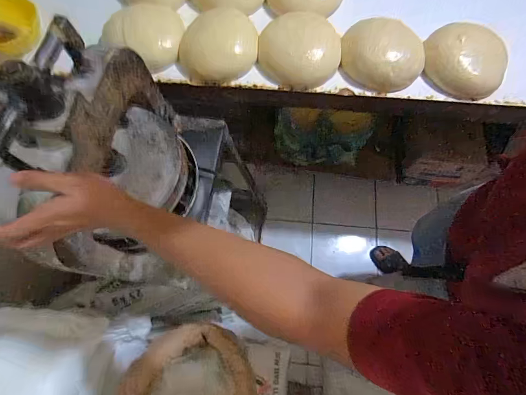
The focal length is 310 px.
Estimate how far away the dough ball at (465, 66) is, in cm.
75.6
